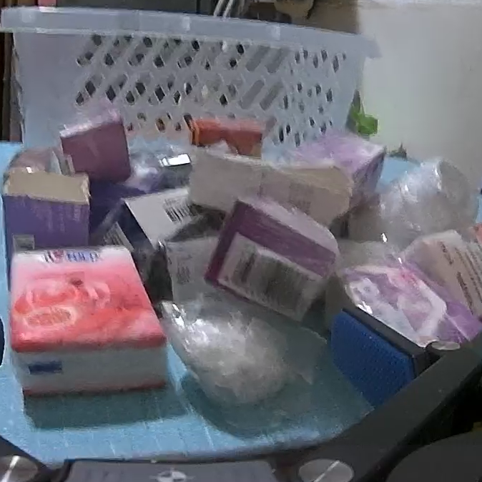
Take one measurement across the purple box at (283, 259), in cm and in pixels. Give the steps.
True size ≈ 4.3 cm
Endpoints: (221, 234), (328, 278)
Size in pixels = √((328 − 221)² + (278 − 234)²) = 116 px
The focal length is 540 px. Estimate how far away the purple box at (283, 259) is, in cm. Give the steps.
Depth = focal length × true size ÷ size in pixels = 540 × 4.3 ÷ 116 = 20.0 cm
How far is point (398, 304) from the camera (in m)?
0.200
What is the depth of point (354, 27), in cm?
133.5
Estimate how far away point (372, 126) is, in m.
0.934
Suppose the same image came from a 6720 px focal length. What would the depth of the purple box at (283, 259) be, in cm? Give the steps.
Depth = focal length × true size ÷ size in pixels = 6720 × 4.3 ÷ 116 = 249.1 cm
